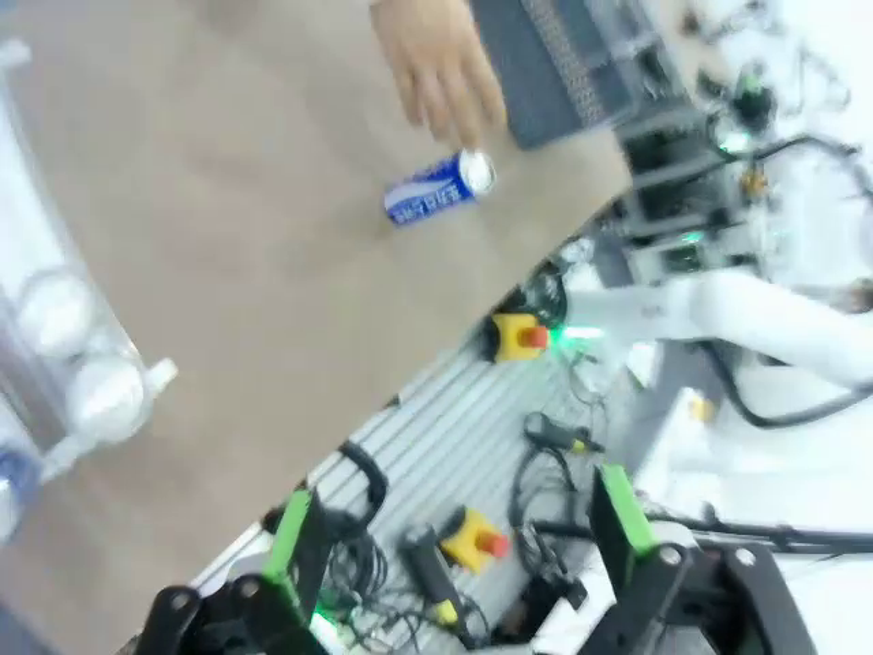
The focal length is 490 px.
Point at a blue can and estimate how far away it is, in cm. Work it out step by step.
Location: (439, 190)
Edge pixels: (428, 168), (450, 208)
Size in the image = √((450 − 428)² + (208 − 168)²) = 46 px
True size ≈ 4.9 cm
Distance from the camera = focal length × true size / size in the image = 490 × 4.9 / 46 = 52.2 cm
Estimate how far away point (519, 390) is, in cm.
88.9
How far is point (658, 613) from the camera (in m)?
0.080
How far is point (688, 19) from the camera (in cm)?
212.0
